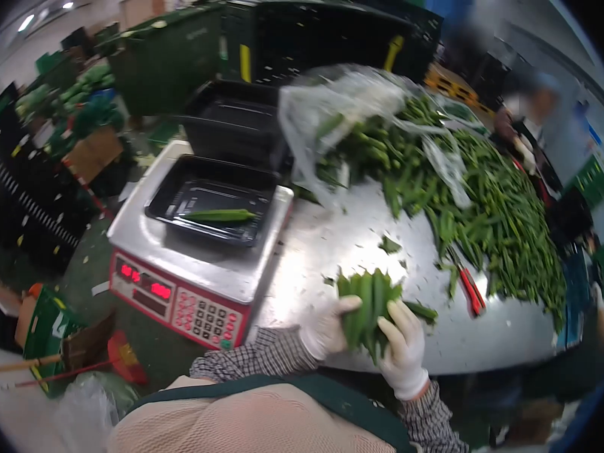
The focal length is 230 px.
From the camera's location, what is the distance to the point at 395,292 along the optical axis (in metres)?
0.320

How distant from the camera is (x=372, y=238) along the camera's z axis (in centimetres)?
50.7

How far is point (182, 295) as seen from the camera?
13.06 inches

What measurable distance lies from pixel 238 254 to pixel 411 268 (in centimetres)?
37.4

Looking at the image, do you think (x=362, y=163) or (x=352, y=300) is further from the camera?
(x=362, y=163)

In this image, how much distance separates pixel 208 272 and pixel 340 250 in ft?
0.912

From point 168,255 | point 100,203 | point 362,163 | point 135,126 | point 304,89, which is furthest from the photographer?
point 135,126

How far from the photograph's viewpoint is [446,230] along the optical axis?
515 millimetres

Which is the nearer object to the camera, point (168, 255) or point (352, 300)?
point (352, 300)

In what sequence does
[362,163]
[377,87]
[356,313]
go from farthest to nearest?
[362,163]
[377,87]
[356,313]

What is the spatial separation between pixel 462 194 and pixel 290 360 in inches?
23.71

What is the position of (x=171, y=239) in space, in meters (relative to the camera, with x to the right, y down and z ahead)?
(-0.218, 0.021, 0.344)

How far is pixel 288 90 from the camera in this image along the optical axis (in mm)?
328

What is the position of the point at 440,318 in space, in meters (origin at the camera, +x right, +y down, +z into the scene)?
(0.314, 0.205, 0.423)

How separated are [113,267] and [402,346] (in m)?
0.522

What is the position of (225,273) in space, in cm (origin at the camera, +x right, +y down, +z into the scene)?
(-11.4, 7.1, 32.7)

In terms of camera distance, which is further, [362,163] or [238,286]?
[362,163]

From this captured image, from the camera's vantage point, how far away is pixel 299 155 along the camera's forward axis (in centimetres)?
40.1

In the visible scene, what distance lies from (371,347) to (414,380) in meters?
0.090

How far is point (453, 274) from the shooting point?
0.480 m

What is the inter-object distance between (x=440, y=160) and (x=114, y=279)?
834 millimetres

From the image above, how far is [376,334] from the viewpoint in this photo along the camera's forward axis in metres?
0.287

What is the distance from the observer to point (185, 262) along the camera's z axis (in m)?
0.327
